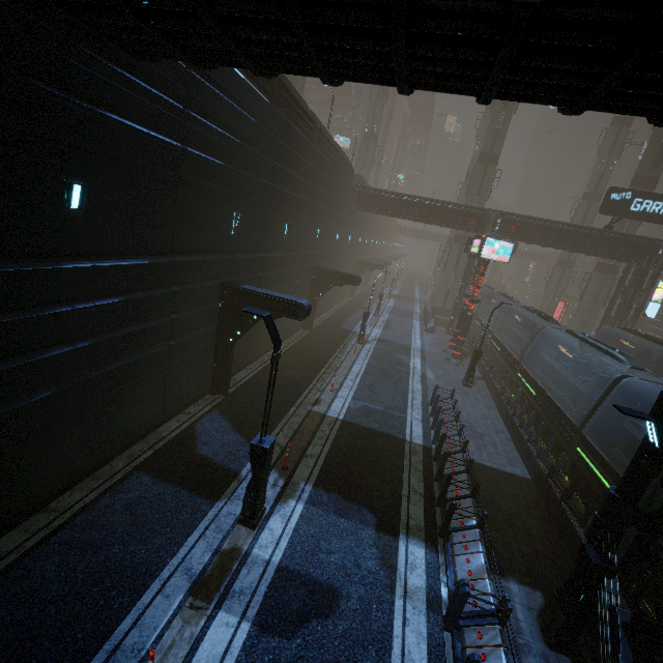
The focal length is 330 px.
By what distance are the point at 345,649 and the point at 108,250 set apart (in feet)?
33.3

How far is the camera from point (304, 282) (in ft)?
75.9

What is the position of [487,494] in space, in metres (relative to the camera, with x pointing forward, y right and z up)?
(11.69, 5.50, -5.75)

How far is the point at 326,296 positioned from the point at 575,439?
22.6 m

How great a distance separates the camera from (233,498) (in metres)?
9.38

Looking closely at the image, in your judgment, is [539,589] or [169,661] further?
[539,589]

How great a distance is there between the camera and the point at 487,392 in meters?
20.9

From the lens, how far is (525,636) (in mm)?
7410

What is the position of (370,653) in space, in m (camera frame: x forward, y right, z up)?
(6.54, 0.77, -6.34)

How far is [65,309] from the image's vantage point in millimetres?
7242

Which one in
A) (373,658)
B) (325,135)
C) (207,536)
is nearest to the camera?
(373,658)

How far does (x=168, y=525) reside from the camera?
8.23 meters

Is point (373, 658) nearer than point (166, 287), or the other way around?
point (373, 658)

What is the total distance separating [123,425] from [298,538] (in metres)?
6.23

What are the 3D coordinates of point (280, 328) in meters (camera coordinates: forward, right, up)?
(21.53, -3.33, 0.17)

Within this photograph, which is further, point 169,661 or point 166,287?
point 166,287

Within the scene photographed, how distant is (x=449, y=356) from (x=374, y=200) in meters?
16.8

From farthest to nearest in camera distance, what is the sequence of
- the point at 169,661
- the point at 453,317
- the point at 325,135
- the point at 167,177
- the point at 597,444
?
the point at 453,317
the point at 325,135
the point at 597,444
the point at 167,177
the point at 169,661

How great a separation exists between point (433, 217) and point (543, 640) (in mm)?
30063

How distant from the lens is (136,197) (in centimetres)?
847

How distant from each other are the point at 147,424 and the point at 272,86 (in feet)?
46.0

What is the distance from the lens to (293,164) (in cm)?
1653

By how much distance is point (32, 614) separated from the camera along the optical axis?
607cm
